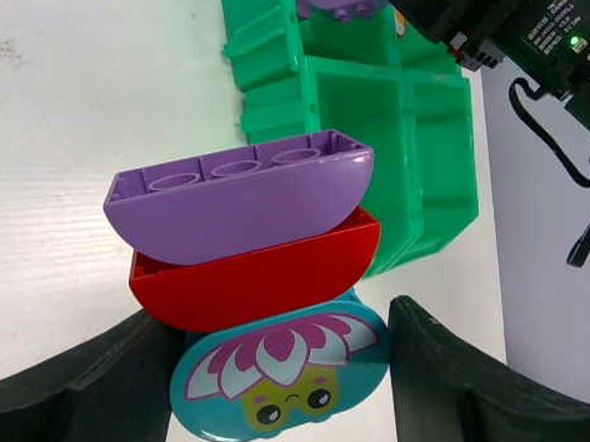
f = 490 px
I want to know how far the red brick at pixel column 254, row 279 is from the camera.
117 mm

Depth estimate for the purple curved brick at pixel column 235, row 200, please.
108 mm

which is deeper the teal flower-face brick at pixel column 279, row 378 or the spot at column 61, row 202
The spot at column 61, row 202

between the spot at column 475, row 400 and the spot at column 130, row 155 which is further from camera
The spot at column 130, row 155

camera to the spot at column 290, row 324 distance pls
125 mm

What's the distance to the spot at column 268, row 410 from the camera position?
131 mm

